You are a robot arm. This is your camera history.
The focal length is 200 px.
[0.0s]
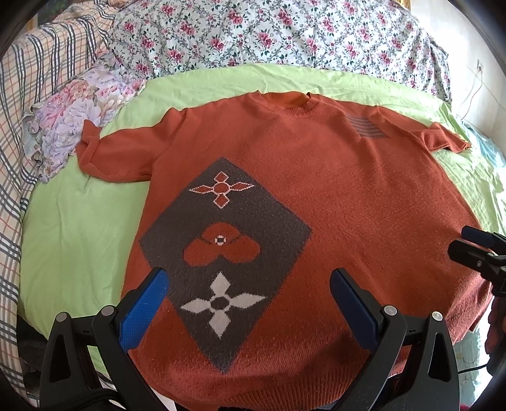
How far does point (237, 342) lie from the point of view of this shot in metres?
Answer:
0.126 m.
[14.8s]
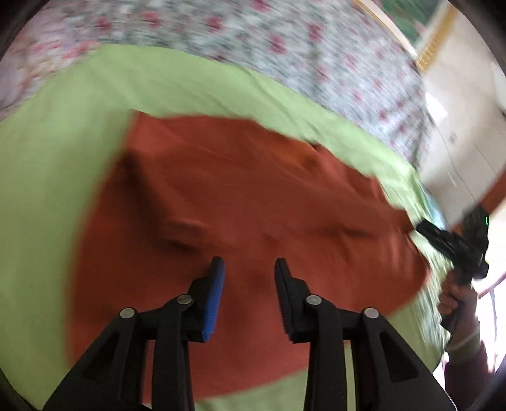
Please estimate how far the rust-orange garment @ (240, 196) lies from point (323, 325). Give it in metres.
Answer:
0.166 m.
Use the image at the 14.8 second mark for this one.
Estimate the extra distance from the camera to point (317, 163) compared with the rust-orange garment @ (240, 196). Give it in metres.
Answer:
0.112 m.
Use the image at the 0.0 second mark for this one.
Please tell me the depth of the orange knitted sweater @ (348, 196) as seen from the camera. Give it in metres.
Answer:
0.225 m.
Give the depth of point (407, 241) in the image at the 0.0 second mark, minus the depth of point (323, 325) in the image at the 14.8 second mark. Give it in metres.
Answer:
0.115 m.
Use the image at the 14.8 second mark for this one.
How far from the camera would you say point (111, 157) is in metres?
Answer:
0.180 m.
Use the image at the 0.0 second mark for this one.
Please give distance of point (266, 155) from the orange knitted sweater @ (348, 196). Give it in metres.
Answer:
0.131 m.
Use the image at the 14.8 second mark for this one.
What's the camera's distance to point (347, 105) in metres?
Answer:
0.483 m.
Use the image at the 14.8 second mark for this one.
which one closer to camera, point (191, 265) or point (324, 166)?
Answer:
Point (191, 265).
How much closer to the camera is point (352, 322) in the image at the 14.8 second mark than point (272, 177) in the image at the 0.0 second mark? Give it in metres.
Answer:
0.181 m.
